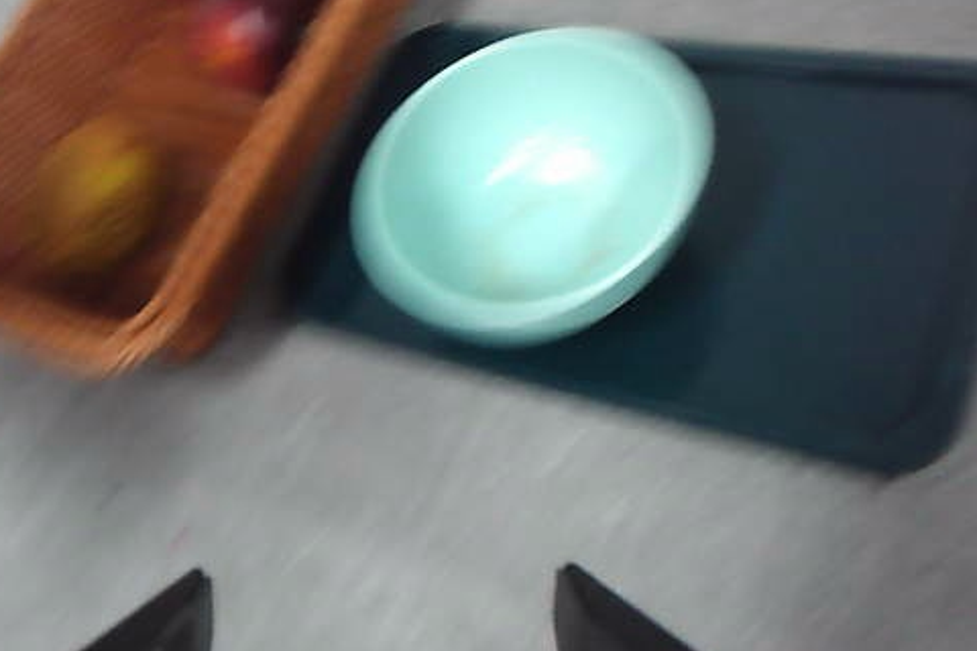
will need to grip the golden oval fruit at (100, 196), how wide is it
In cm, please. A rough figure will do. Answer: 8cm
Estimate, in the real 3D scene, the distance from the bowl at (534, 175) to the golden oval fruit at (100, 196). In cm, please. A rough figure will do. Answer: 20cm
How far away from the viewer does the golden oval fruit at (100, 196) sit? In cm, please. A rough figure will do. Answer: 43cm
